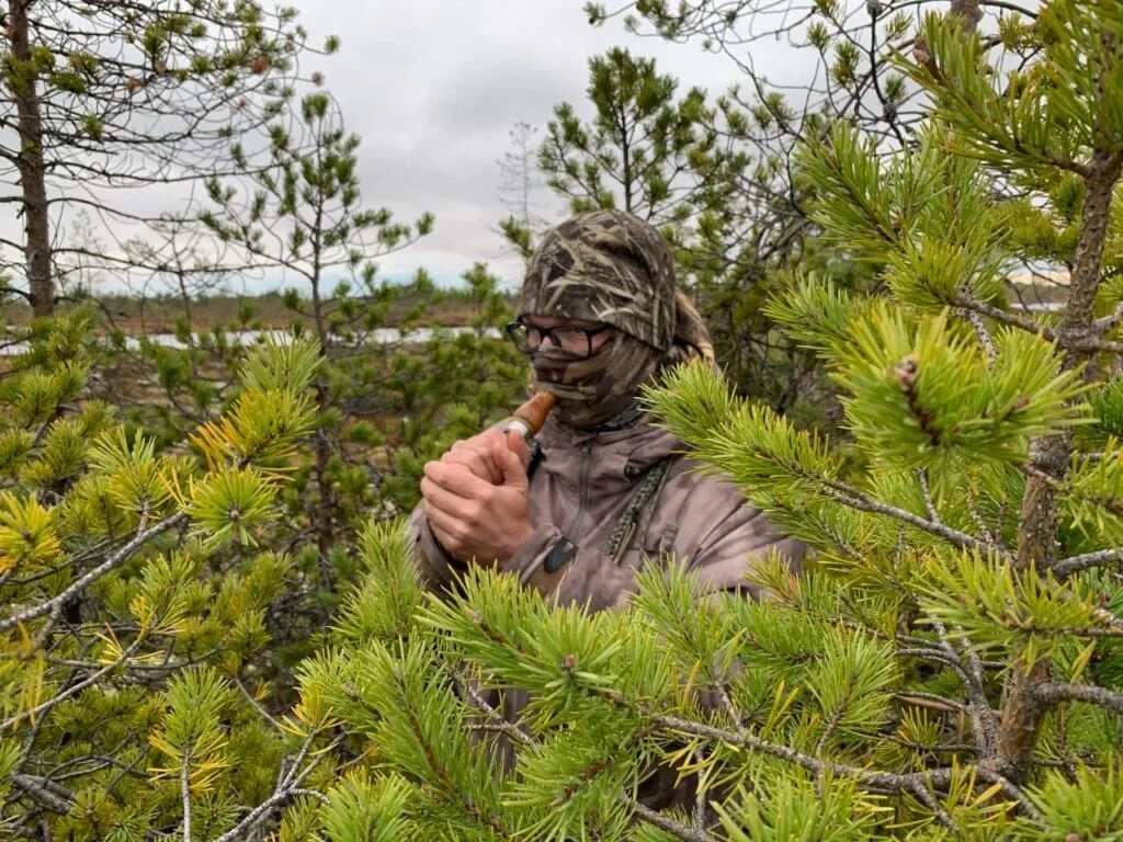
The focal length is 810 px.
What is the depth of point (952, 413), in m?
0.401
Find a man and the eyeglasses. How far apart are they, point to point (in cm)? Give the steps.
Man: at (592, 439), depth ≈ 115.0 cm
Eyeglasses: at (556, 337), depth ≈ 111.9 cm
Difference across the image ≈ 15.1 cm
Depth difference = 115.0 - 111.9 = 3.1 cm
Straight-line distance = sqrt(difference across the image^2 + depth difference^2) = sqrt(15.1^2 + 3.1^2) = 15.4 cm
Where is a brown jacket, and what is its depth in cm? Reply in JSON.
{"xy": [589, 524], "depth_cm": 110.9}
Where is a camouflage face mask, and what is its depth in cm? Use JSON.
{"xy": [616, 297], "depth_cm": 110.6}
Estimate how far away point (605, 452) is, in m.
1.127
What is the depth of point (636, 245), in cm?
115.4
